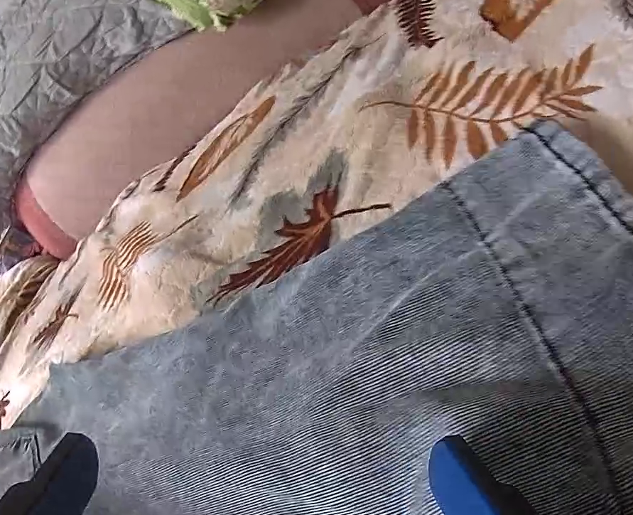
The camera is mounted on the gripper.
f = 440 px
Compared with the spot at pixel 386,173, is the spot at pixel 600,347 farther from the camera?
(A) Yes
(B) No

B

The spot at pixel 165,200 and the spot at pixel 14,500: which one is nearer to the camera?
(A) the spot at pixel 14,500
(B) the spot at pixel 165,200

A

Checking: how far is the spot at pixel 104,320 from my camera right now?
(A) 20.7 cm
(B) 39.6 cm
(C) 75.7 cm
(D) 10.8 cm

B

Give me the direct distance from the spot at pixel 600,347 to the spot at pixel 307,49.
(A) 59.1 cm
(B) 86.0 cm

A

